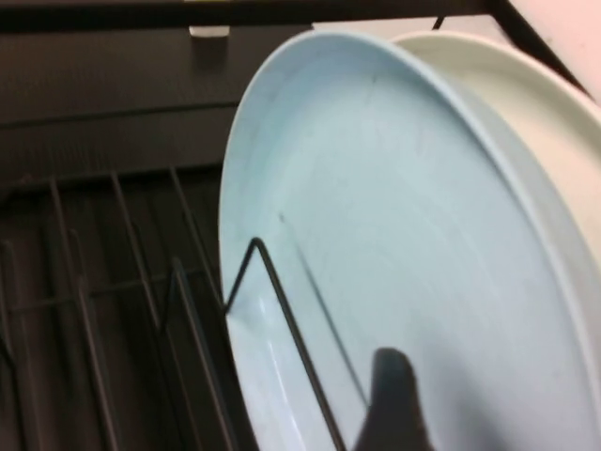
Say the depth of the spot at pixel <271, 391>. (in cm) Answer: Approximately 25.5 cm
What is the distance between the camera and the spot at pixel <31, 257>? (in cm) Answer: Approximately 29.4 cm
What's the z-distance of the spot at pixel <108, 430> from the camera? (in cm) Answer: Approximately 25.0 cm
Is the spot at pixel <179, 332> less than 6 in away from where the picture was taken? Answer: No
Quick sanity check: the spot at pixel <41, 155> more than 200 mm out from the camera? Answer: Yes
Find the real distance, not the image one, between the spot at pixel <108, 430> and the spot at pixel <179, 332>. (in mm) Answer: Approximately 60 mm
